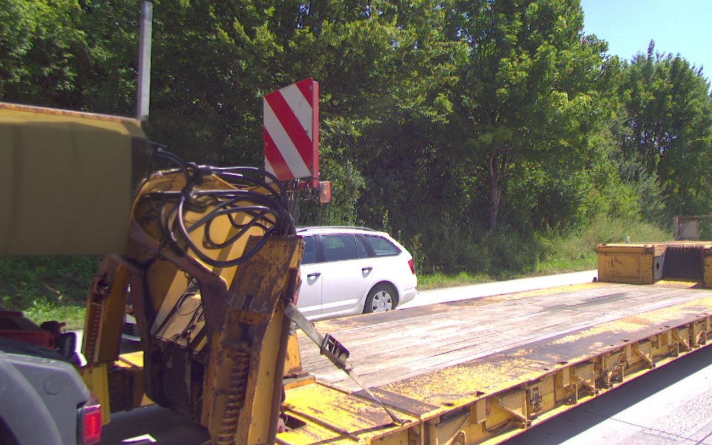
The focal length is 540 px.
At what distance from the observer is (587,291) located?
24.9 feet

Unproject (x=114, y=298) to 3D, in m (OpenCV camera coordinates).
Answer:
(-1.74, 0.52, 3.97)

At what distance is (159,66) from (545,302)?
17.6 feet

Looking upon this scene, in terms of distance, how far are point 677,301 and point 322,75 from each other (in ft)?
19.8

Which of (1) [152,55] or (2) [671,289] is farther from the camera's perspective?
(2) [671,289]

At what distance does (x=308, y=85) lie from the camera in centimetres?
246

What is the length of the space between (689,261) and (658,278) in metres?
0.63

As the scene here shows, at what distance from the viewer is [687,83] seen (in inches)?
1318

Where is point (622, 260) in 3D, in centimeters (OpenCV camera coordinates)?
(467, 64, 941)

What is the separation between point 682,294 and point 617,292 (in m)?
0.81

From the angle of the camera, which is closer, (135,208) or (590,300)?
(135,208)

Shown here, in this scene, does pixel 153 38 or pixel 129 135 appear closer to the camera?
pixel 129 135

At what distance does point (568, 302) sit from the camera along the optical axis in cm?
647

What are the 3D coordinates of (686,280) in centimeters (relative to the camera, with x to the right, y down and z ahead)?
(540, 92, 873)

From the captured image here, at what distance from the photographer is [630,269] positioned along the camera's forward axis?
9338mm

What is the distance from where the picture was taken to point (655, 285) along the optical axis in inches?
334

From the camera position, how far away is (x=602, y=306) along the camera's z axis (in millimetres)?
6165

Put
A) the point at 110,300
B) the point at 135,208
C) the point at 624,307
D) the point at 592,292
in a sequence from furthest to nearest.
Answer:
1. the point at 592,292
2. the point at 624,307
3. the point at 110,300
4. the point at 135,208

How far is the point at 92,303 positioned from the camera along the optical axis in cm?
417

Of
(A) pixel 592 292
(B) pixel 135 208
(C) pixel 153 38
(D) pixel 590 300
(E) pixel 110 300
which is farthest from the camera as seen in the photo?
(A) pixel 592 292

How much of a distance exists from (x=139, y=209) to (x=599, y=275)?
9179 millimetres

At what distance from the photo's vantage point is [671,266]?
9219 mm

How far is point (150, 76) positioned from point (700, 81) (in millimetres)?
39573
